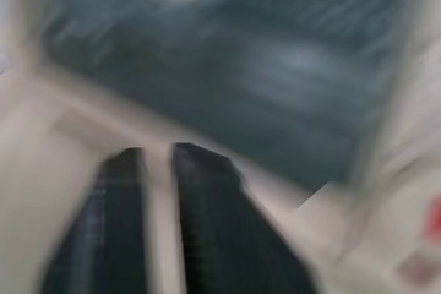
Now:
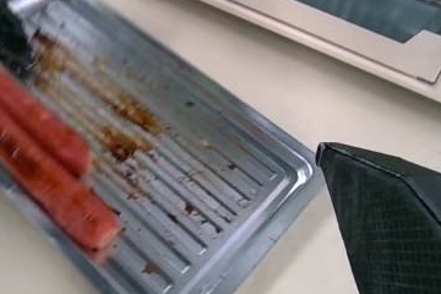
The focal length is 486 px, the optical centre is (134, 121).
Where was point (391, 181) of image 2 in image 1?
on the gripper
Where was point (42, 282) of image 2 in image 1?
out of view
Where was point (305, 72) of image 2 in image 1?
hidden
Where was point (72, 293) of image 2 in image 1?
out of view
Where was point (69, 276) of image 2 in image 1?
out of view
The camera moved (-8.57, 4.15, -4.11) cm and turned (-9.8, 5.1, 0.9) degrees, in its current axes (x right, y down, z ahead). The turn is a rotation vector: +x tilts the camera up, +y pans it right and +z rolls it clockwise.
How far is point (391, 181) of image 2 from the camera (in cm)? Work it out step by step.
In image 1: it moves with the camera, so can't triangulate
Estimated depth ≈ 7.7 cm
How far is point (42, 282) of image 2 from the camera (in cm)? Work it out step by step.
In image 1: out of view, so can't triangulate
Estimated depth ≈ 23.0 cm
